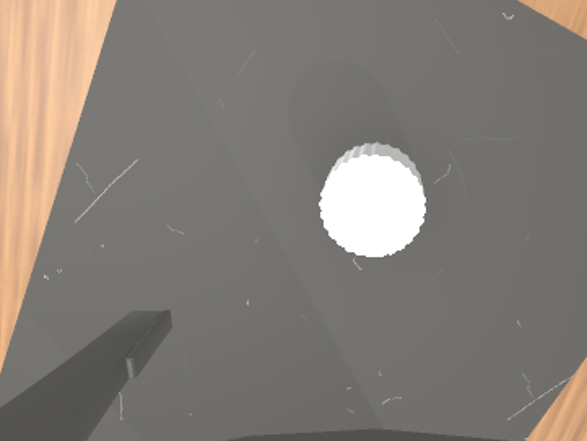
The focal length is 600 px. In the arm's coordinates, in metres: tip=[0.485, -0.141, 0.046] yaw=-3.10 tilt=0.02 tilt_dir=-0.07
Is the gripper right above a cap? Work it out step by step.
Cap: at (373, 200)
Going straight down, the gripper lands at: (383, 229)
Error right in the image ≈ -0.004 m
Error up in the image ≈ 0.010 m
Image right, in the arm's axes = (cos(yaw), sin(yaw)) = (cos(-3.10), sin(-3.10)) = (-0.999, -0.042)
Image up, in the arm's axes = (-sin(yaw), cos(yaw)) = (0.042, -0.999)
Move = error right × image right + error up × image up = -0.004 × (-0.999, -0.042) + 0.010 × (0.042, -0.999) = (0.004, -0.010) m
Target = tip + move = (0.485, -0.141) + (0.004, -0.010) = (0.489, -0.151) m
Length of the move = √(0.004² + (-0.010)²) = 0.011 m
Lined up (within 0.02 m)? 0.011 < 0.02, so yes
